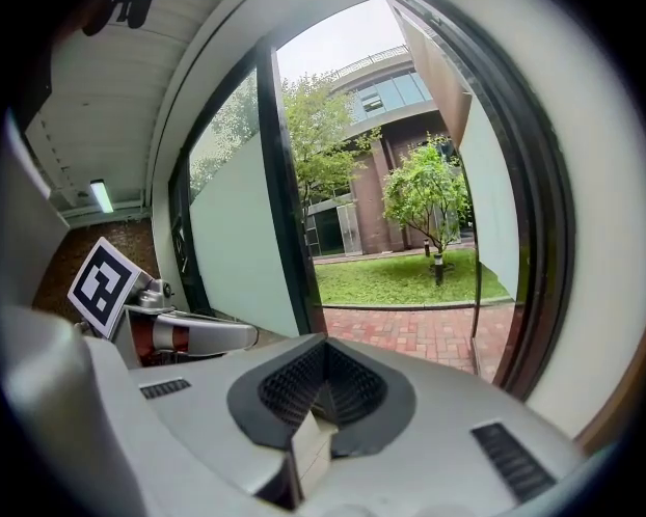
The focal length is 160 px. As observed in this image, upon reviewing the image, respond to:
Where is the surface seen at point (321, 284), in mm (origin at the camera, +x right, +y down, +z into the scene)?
(-40, 667, 3879)

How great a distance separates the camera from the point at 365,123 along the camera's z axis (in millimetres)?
5438

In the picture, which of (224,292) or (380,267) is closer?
(224,292)

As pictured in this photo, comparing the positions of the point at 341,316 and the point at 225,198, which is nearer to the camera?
the point at 225,198

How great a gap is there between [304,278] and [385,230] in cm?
676.1

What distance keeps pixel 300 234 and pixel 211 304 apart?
1737 mm

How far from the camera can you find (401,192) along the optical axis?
10.084ft

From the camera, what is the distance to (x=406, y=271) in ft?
11.214

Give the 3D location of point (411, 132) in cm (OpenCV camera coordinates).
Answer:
(367.9, -522.5, 481.6)

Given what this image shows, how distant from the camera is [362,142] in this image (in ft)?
10.839

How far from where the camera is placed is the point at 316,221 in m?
8.458

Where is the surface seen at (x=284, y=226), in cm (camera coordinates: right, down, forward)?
(-14.9, -12.1, 57.8)

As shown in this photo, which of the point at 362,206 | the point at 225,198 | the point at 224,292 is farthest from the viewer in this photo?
the point at 362,206

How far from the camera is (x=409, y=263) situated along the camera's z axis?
4.070 metres

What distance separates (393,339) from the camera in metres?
1.427

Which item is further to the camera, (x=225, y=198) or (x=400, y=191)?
(x=400, y=191)

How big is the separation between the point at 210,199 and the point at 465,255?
5.227m

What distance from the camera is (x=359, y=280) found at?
3.574 metres

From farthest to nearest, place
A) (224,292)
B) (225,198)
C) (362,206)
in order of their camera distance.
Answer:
(362,206), (224,292), (225,198)

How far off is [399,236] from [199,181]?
264.09 inches

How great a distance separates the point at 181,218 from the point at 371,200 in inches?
267.43

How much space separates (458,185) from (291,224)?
3.346 metres

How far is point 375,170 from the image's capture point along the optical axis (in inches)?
241.33
